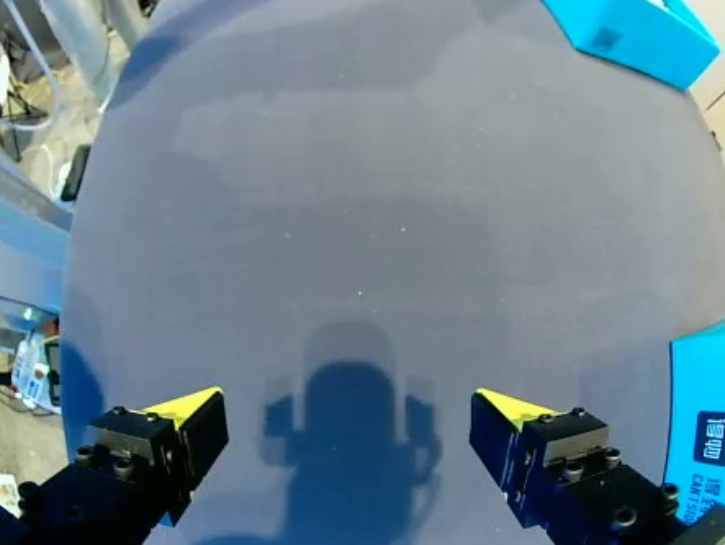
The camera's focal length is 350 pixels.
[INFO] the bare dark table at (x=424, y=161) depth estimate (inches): 11.6
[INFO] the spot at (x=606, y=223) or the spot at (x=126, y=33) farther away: spot at (x=126, y=33)
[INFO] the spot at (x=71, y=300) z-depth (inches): 10.1
